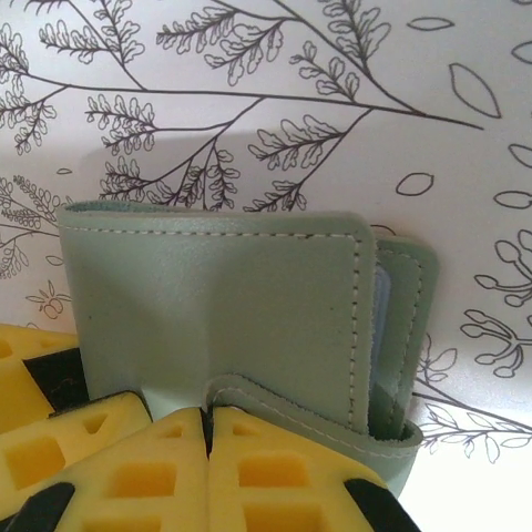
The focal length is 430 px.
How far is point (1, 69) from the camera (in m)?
0.108
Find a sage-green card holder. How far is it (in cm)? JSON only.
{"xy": [286, 318], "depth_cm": 8.0}
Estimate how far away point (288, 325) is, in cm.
8.0
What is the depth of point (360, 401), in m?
0.080
